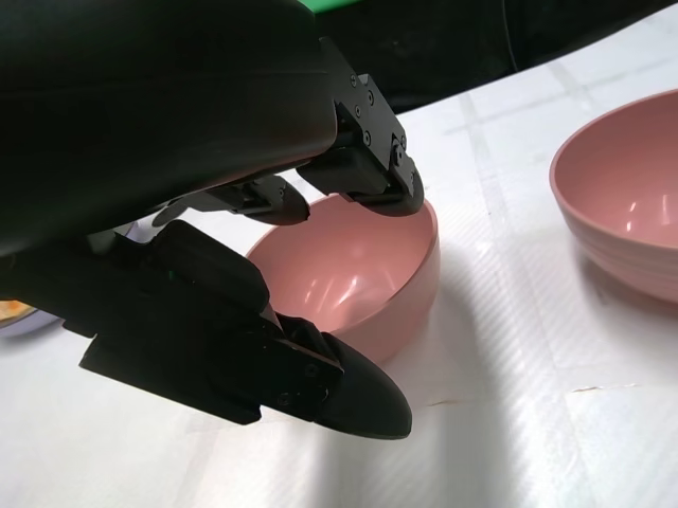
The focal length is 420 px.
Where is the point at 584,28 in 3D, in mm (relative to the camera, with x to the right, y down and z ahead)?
(402, -380, 697)

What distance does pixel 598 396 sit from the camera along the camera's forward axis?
17.0cm

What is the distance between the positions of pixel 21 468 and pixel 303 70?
34.4 cm

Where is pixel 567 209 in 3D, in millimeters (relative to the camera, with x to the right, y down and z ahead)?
(94, -19, 176)

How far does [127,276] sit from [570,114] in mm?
363

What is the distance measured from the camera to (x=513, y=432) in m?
0.17

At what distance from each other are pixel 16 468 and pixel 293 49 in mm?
351

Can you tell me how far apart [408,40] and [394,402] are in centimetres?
80.0

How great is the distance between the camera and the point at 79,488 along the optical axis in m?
0.25

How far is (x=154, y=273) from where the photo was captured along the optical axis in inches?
3.23

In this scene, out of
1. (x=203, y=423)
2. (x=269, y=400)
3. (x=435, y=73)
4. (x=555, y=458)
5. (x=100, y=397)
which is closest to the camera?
(x=269, y=400)

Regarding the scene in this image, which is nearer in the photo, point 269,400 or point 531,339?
point 269,400

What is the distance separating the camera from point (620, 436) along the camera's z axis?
15.6 cm

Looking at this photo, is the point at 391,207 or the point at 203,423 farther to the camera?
the point at 203,423

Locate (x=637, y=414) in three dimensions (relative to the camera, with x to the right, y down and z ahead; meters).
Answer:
(0.112, 0.062, 0.159)

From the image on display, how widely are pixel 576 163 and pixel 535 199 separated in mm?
70

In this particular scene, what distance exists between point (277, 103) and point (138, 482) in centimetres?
24.5

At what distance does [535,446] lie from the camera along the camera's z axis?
0.17 meters

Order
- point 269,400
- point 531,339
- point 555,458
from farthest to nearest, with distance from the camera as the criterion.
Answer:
point 531,339
point 555,458
point 269,400

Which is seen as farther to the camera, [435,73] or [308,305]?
[435,73]

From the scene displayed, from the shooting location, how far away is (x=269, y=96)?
0.233 ft

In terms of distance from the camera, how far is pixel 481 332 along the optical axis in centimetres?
21.6

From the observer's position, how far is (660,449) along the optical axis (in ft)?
0.49
